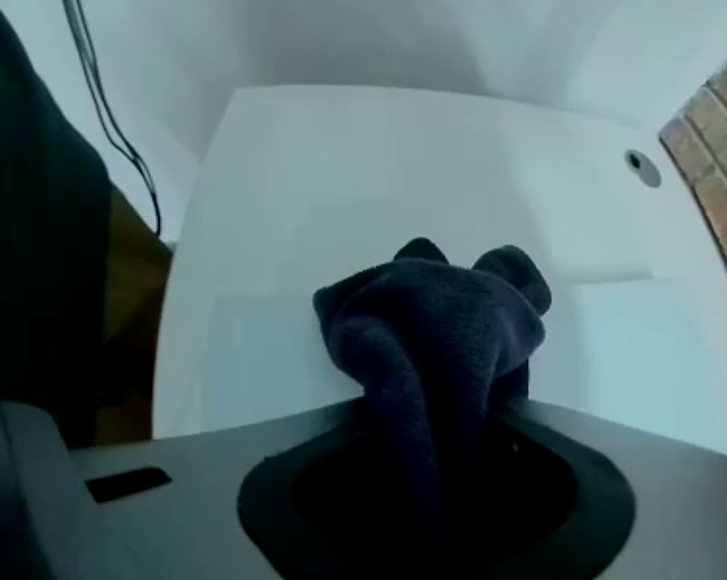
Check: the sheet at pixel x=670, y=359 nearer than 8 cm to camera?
Nope
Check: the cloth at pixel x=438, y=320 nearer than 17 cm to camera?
Yep
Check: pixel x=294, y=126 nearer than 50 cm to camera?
Yep
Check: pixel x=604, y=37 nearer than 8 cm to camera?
Nope
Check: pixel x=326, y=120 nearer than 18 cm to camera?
Nope
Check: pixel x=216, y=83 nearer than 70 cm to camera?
Yep
